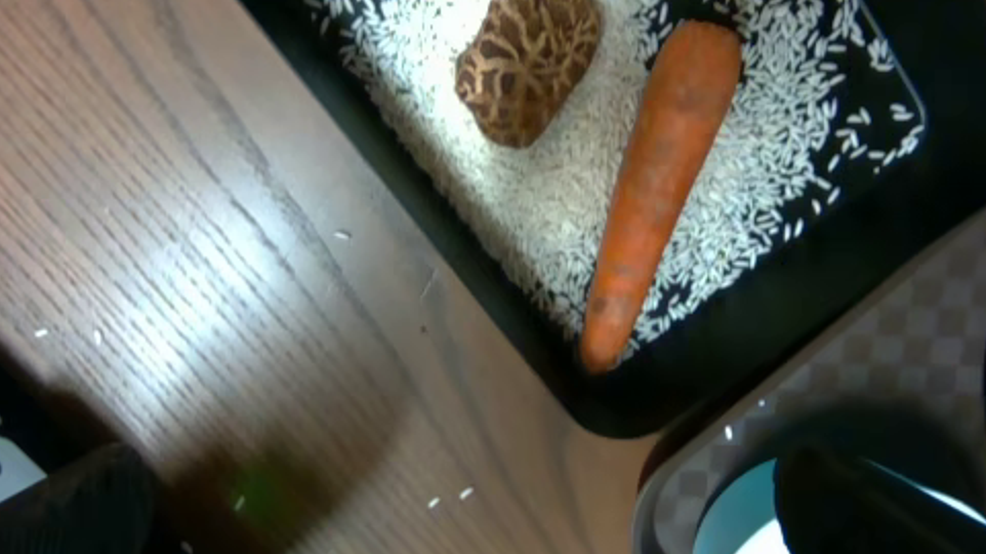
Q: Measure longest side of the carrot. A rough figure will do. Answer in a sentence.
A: At its longest, the carrot measures roughly 5 inches.
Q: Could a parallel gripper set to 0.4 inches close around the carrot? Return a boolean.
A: False
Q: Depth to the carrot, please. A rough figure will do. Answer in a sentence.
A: In this image, the depth of the carrot is roughly 9 inches.
